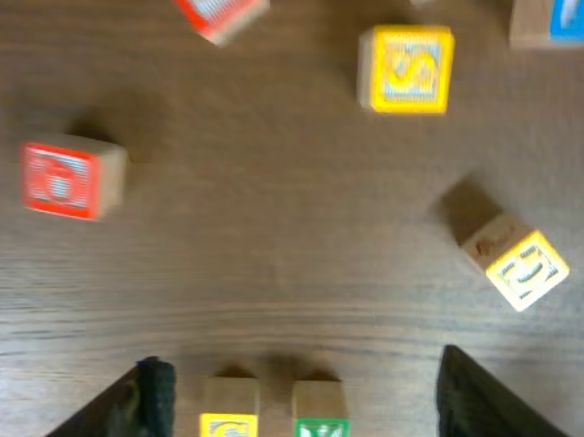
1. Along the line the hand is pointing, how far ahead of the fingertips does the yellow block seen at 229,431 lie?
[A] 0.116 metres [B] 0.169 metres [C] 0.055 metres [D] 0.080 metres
[D]
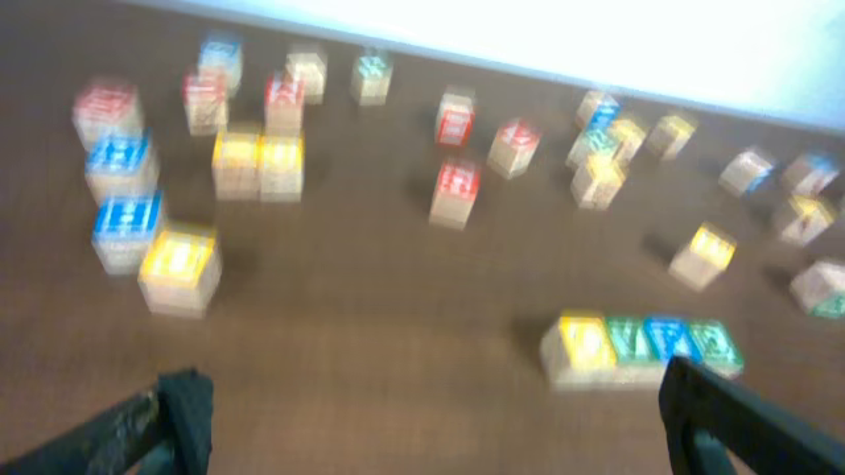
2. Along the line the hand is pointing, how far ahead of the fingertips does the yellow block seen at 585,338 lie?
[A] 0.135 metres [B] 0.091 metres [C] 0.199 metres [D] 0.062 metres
[A]
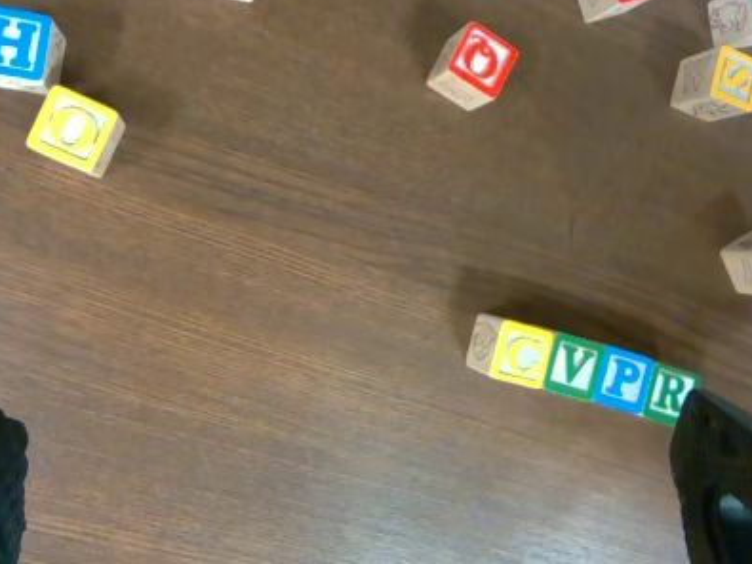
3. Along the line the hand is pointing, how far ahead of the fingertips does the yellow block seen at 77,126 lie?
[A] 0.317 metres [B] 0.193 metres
[B]
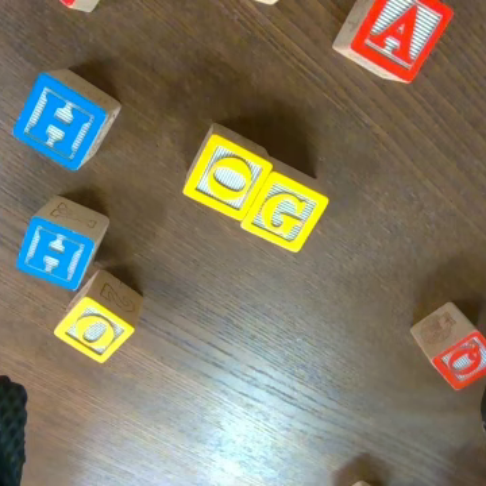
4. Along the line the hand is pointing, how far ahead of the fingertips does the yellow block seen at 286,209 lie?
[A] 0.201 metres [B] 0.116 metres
[B]
